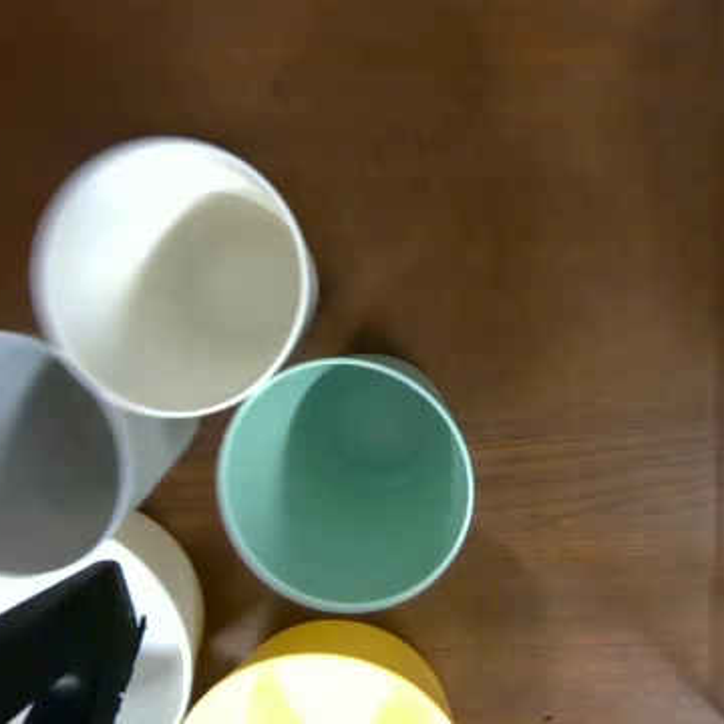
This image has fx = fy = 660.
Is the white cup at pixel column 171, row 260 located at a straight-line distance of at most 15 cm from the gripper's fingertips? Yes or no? no
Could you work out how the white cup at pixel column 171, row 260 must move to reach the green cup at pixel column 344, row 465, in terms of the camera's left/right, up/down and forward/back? 6.1 cm right / 8.2 cm down / 2.8 cm forward
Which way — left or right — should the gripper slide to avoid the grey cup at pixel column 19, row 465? right
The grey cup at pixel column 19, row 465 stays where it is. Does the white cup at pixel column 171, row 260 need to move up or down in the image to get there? down
